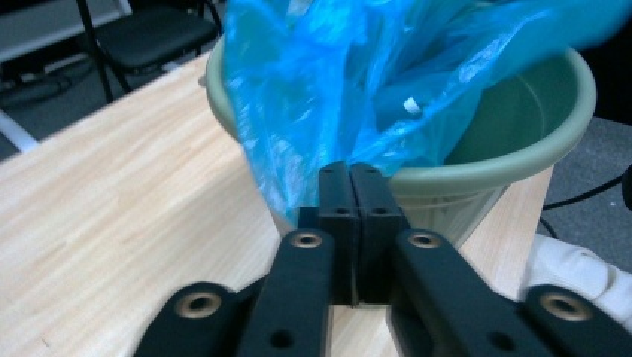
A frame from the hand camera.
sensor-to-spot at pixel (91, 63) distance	1845 mm.
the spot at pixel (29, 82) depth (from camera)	1702 mm.
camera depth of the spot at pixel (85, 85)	1694 mm.
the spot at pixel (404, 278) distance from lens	68 mm.
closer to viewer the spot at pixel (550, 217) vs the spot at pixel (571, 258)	The spot at pixel (571, 258).
